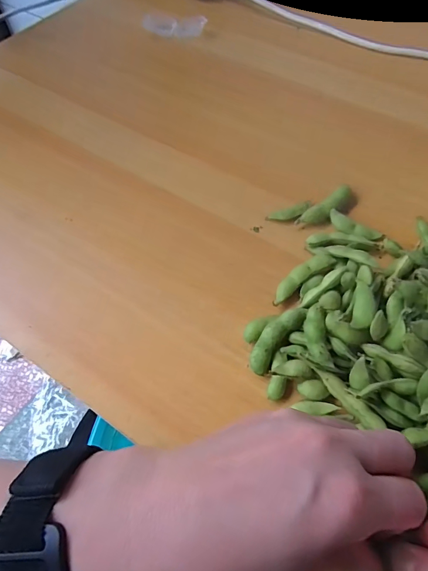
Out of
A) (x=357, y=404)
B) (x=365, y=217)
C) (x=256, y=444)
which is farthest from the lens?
(x=365, y=217)

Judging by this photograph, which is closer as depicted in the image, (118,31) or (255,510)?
(255,510)

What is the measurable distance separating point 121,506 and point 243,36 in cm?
49.4

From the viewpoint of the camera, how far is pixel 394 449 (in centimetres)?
17.8

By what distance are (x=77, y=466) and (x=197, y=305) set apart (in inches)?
5.45

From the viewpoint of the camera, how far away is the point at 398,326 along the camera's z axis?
23.5cm

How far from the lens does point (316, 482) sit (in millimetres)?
153

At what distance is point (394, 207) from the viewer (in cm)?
32.6

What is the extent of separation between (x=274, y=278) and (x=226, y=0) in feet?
1.407

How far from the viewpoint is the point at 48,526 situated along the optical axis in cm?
14.9

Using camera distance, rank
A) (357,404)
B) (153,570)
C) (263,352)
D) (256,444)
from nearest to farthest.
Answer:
(153,570)
(256,444)
(357,404)
(263,352)

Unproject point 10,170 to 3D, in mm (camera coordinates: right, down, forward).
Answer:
(-184, -104, 354)

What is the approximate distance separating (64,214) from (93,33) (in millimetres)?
295

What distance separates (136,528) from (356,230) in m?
0.253

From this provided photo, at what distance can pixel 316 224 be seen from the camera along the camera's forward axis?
318mm

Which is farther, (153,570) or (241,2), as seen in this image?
(241,2)

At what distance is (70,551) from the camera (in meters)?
0.147

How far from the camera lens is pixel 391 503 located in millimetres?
161

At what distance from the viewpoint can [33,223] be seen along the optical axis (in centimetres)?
32.2

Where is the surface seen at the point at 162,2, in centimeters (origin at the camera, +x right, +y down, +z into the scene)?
(-6.8, -37.5, 51.7)

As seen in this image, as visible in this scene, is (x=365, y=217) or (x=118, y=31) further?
(x=118, y=31)

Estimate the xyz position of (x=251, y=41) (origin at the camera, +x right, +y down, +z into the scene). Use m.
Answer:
(0.043, -0.283, 0.454)

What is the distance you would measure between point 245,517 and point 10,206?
30.5 cm
